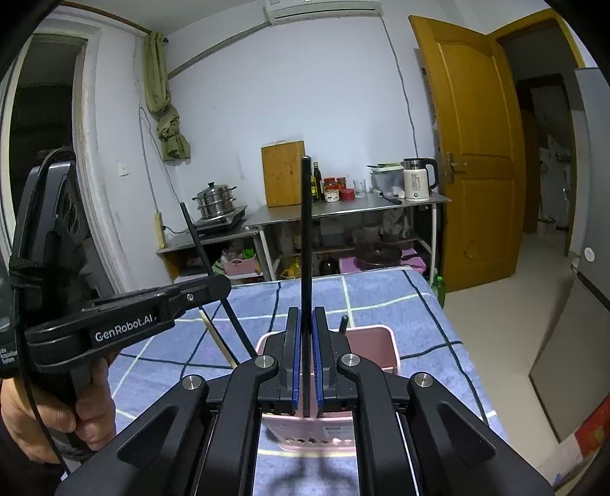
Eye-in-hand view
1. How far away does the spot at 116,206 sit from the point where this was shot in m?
1.01
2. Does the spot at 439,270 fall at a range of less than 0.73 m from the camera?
no
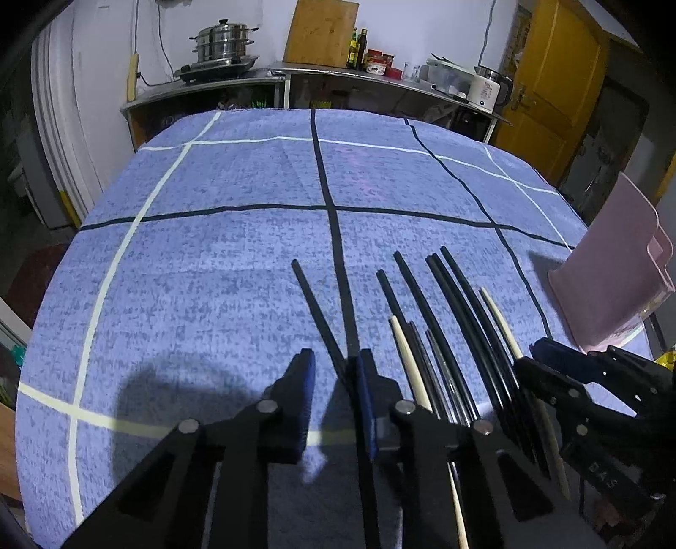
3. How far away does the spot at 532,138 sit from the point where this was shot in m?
1.03
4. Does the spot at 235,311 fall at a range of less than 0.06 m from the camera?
no
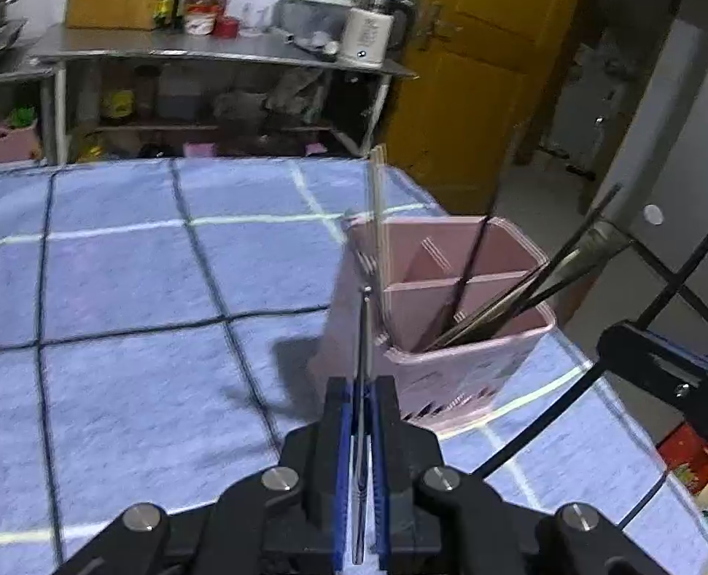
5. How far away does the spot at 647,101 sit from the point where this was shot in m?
2.30
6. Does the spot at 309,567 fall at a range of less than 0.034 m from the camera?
no
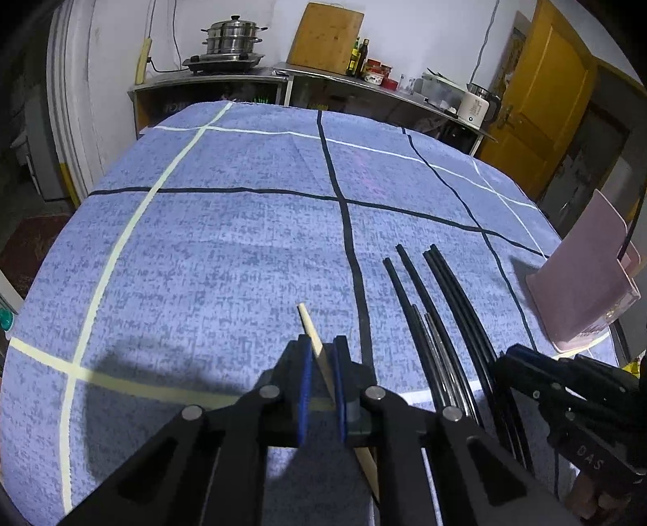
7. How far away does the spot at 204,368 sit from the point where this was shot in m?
0.10
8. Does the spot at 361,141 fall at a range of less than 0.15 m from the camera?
no
